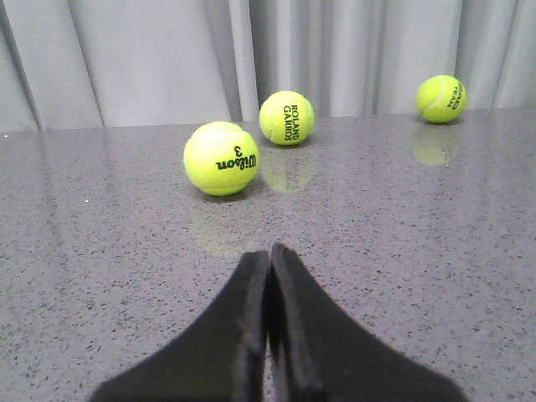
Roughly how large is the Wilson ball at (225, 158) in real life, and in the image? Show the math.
True size ~ 6.7 cm
Edges: (183, 158), (259, 158)
Size in pixels = 259 - 183 = 76 px
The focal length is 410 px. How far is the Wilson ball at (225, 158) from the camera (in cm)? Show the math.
Distance from the camera = focal length * true size / size in pixels = 410 * 6.7 / 76 = 36.1 cm
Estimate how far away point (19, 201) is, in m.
0.39
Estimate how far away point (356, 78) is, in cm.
62.8
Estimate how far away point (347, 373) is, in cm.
6.2
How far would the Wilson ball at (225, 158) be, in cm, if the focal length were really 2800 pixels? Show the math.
Distance from the camera = focal length * true size / size in pixels = 2800 * 6.7 / 76 = 246.8 cm
